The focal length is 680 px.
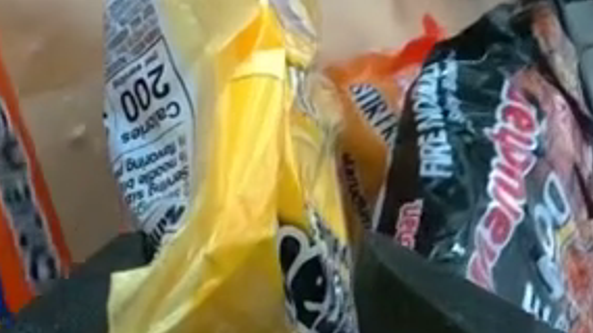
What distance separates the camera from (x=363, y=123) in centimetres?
23.4

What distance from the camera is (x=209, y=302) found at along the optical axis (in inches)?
3.18

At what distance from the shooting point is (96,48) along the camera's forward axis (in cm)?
17.2

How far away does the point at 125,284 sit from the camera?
0.081 m

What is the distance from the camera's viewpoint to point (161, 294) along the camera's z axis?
79 millimetres

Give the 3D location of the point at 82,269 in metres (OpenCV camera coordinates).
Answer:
(-0.028, 0.014, 0.086)

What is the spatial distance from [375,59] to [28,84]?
14.2 centimetres

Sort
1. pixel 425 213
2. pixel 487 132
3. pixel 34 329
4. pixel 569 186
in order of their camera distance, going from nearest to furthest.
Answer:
pixel 34 329, pixel 425 213, pixel 487 132, pixel 569 186

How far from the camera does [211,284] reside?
0.080 metres

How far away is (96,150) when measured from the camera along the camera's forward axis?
0.164 m

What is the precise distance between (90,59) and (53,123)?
23 mm

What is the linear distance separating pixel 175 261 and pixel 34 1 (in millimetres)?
105

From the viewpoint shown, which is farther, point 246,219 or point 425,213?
point 425,213

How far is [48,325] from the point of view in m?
0.070

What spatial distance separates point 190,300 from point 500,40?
198 millimetres

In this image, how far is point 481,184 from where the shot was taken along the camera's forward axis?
0.201 metres

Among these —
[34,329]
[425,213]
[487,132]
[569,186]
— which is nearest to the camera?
[34,329]

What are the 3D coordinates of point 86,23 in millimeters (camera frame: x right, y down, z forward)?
(-55, -37, 170)

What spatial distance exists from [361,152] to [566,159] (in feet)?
0.257

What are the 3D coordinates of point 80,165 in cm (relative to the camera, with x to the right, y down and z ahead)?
(-5.3, 0.0, 15.9)

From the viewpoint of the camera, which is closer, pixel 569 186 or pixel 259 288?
pixel 259 288

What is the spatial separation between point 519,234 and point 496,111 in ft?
0.135

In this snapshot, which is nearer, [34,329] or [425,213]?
[34,329]
